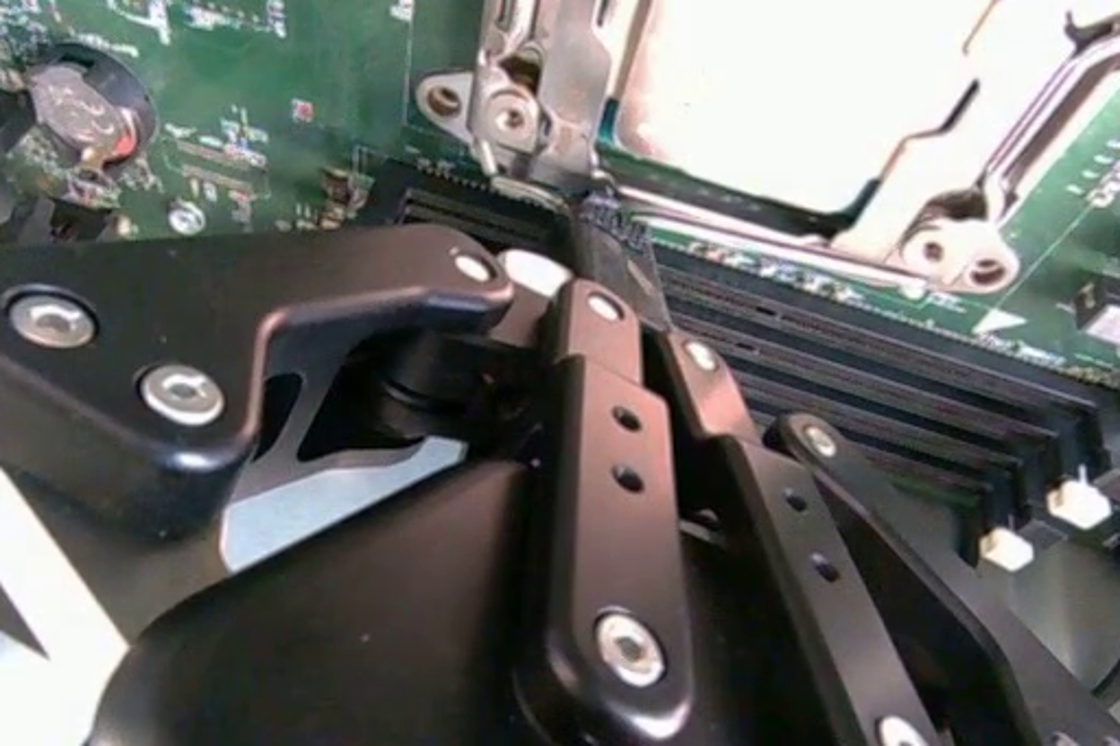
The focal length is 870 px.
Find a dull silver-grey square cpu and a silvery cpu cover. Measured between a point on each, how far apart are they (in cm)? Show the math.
Dull silver-grey square cpu: at (801, 60), depth ≈ 10.6 cm
Silvery cpu cover: at (539, 60), depth ≈ 11.4 cm
Difference across the image ≈ 3.2 cm
Depth difference = 11.4 - 10.6 = 0.8 cm
Total distance = √(difference across the image² + depth difference²) = √(3.2² + 0.8²) = 3.3 cm
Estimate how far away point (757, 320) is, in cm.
14.7
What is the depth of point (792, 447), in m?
0.127
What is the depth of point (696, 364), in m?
0.132
